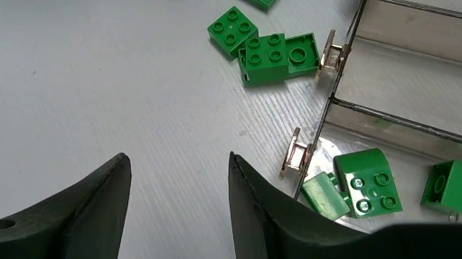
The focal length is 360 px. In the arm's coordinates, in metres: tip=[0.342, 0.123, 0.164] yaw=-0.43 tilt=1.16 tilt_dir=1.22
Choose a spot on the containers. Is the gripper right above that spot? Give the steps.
Containers: at (410, 36)
Going straight down, the gripper lands at: (220, 191)
Error right in the image ≈ 0.151 m
Error up in the image ≈ 0.113 m
Image right, in the arm's axes = (cos(yaw), sin(yaw)) = (cos(-0.43), sin(-0.43)) = (0.909, -0.417)
Image up, in the arm's axes = (-sin(yaw), cos(yaw)) = (0.417, 0.909)
Move = error right × image right + error up × image up = 0.151 × (0.909, -0.417) + 0.113 × (0.417, 0.909) = (0.184, 0.040) m
Goal = tip + move = (0.342, 0.123) + (0.184, 0.040) = (0.526, 0.163) m
Distance to move = √(0.184² + 0.040²) = 0.188 m
Lined up (within 0.02 m)? 0.188 ≥ 0.02, so no
